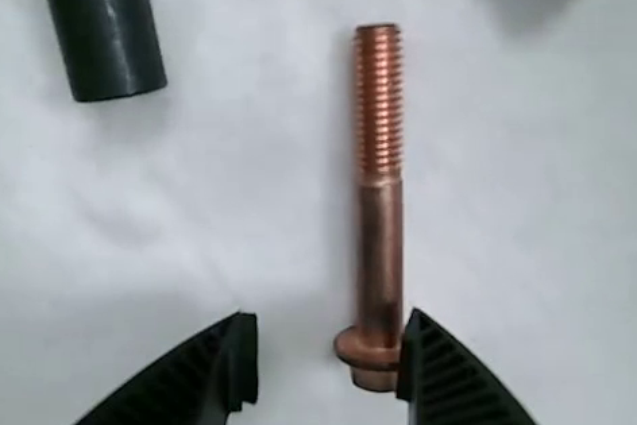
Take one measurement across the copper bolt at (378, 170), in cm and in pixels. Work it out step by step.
True size ≈ 8.1 cm
Endpoints: (365, 389), (388, 24)
Apparent size = √((388 - 365)² + (389 - 24)²) = 366 px
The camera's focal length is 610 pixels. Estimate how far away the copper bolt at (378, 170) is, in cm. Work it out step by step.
Depth = focal length × true size / apparent size = 610 × 8.1 / 366 = 13.5 cm
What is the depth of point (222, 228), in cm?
14.0
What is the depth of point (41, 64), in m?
0.129
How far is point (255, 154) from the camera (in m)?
0.134
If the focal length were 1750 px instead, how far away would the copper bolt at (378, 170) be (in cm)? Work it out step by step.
Depth = focal length × true size / apparent size = 1750 × 8.1 / 366 = 38.7 cm
